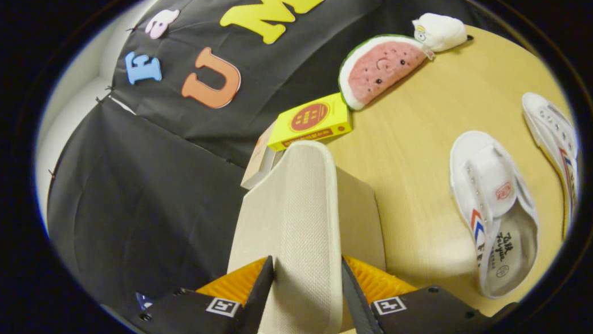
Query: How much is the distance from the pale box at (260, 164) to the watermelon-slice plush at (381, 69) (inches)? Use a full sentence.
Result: A string stretched from the pale box at (260, 164) to the watermelon-slice plush at (381, 69) would measure 18.6 in.
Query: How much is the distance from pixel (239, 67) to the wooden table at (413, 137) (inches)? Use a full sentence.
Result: A string stretched from pixel (239, 67) to the wooden table at (413, 137) would measure 29.2 in.
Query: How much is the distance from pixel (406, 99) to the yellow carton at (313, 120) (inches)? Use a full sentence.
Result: A string stretched from pixel (406, 99) to the yellow carton at (313, 120) would measure 10.7 in.
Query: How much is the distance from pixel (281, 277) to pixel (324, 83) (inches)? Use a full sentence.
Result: A string stretched from pixel (281, 277) to pixel (324, 83) would measure 30.3 in.
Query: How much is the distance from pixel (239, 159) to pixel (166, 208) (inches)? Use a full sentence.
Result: A string stretched from pixel (239, 159) to pixel (166, 208) would measure 21.2 in.
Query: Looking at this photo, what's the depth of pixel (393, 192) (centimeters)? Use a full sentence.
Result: The camera sees pixel (393, 192) at a depth of 28.3 cm.
